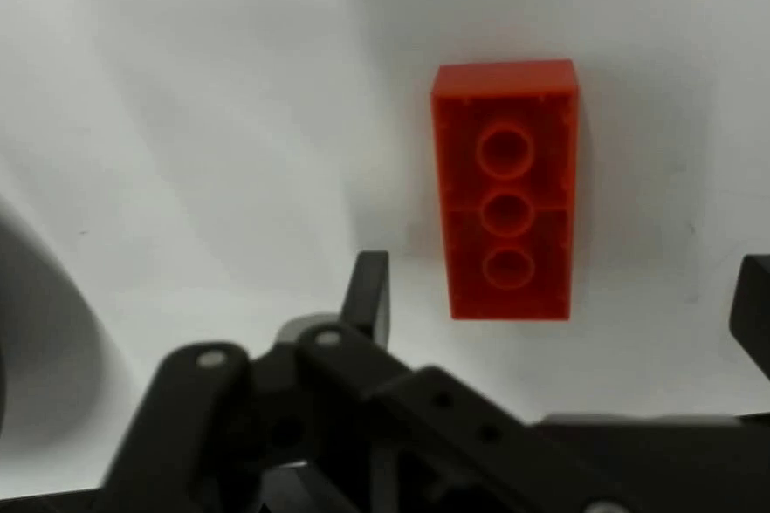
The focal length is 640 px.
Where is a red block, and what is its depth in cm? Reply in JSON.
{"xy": [504, 104], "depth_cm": 14.9}
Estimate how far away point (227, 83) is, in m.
0.17
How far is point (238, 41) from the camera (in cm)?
16.3
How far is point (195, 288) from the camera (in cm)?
20.8
